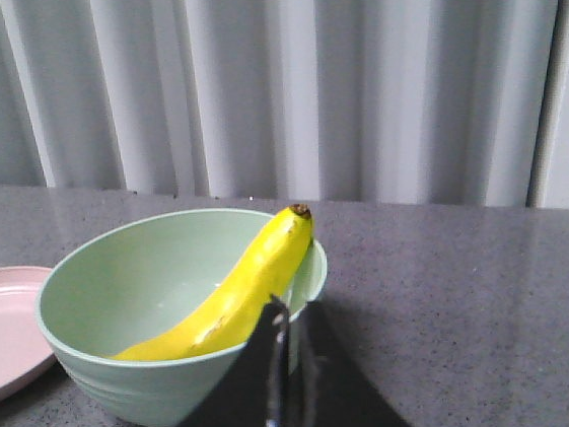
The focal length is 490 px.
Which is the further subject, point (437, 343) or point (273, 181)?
point (273, 181)

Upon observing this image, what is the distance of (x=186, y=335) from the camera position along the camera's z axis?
1.164 ft

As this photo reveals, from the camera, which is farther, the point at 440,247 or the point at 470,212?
the point at 470,212

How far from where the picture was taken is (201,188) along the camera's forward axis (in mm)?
750

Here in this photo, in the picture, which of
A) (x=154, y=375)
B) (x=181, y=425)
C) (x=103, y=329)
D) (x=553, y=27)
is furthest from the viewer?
(x=553, y=27)

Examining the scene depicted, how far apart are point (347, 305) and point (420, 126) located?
0.907 ft

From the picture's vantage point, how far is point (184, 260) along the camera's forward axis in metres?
0.443

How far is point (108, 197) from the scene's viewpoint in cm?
74.5

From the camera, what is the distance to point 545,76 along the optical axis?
56.9cm

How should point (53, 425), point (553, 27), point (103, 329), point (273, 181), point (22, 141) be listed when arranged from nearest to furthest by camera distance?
point (53, 425), point (103, 329), point (553, 27), point (273, 181), point (22, 141)

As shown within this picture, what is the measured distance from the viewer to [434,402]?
35.4 cm

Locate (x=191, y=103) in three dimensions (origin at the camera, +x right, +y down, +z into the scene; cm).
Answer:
(-13.0, -15.2, 69.0)

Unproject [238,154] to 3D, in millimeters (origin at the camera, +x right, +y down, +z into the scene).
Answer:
(-64, -83, 699)

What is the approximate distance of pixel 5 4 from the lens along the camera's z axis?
673 millimetres

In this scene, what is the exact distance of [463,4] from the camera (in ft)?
1.831

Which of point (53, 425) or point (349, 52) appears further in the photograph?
point (349, 52)

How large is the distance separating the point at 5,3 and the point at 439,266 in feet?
2.142

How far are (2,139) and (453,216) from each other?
685mm

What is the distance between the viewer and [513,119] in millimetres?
591

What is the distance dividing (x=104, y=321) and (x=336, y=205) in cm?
36.7

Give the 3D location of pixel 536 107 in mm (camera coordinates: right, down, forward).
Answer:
(296, -126, 584)

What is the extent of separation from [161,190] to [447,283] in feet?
1.488

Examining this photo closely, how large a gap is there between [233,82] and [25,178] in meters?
0.404
